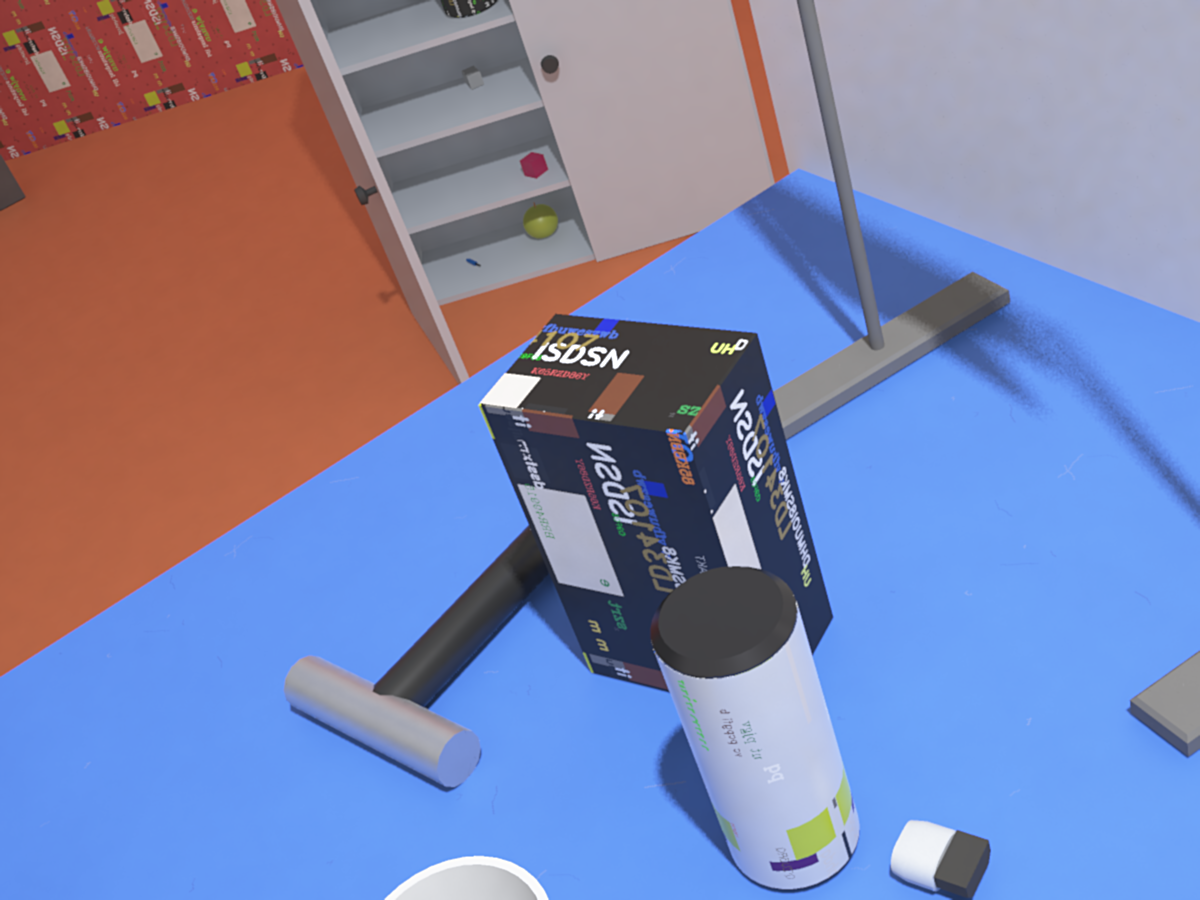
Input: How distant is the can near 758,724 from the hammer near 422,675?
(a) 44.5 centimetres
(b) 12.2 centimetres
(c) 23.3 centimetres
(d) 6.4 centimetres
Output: (c) 23.3 centimetres
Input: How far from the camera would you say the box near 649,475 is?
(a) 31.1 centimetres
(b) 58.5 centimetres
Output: (b) 58.5 centimetres
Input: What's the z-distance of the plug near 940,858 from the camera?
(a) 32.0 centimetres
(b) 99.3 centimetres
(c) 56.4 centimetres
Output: (c) 56.4 centimetres
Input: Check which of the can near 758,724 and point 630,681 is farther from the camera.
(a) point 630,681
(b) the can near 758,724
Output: (a) point 630,681
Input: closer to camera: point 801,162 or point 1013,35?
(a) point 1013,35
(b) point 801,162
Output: (a) point 1013,35
